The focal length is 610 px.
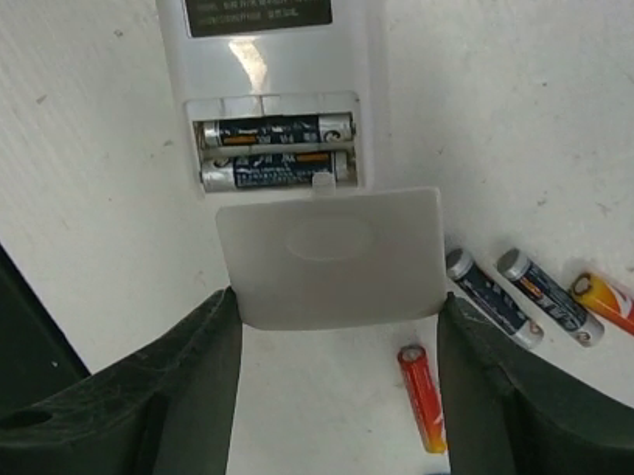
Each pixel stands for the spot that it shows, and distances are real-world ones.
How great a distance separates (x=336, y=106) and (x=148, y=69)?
0.193ft

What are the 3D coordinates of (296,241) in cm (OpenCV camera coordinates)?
(-0.5, 0.1, 13.7)

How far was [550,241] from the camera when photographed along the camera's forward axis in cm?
19.2

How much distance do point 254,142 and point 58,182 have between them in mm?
73

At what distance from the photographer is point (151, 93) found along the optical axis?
185 millimetres

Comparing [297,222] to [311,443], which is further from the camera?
[311,443]

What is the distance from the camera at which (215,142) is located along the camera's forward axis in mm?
172

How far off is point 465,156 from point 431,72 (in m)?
0.028

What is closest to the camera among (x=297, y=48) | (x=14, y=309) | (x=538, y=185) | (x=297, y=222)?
(x=297, y=222)

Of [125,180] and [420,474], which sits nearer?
[125,180]

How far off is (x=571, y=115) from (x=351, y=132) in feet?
0.215

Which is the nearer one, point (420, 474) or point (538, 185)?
point (538, 185)

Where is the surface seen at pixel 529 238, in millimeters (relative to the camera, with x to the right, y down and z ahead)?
(68, 0, 193)

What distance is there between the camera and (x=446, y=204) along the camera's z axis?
0.191 m

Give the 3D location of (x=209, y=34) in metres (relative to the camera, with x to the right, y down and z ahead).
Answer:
(-0.028, -0.053, 0.159)

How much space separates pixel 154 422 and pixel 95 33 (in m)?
0.137

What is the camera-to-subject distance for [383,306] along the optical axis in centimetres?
14.1

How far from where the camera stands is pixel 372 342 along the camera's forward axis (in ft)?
0.708

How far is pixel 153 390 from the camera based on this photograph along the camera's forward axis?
87mm

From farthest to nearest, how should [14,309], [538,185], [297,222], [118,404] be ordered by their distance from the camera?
[14,309] → [538,185] → [297,222] → [118,404]

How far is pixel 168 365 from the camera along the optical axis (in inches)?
3.85

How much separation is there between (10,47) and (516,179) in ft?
0.513

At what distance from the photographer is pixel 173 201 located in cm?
20.0
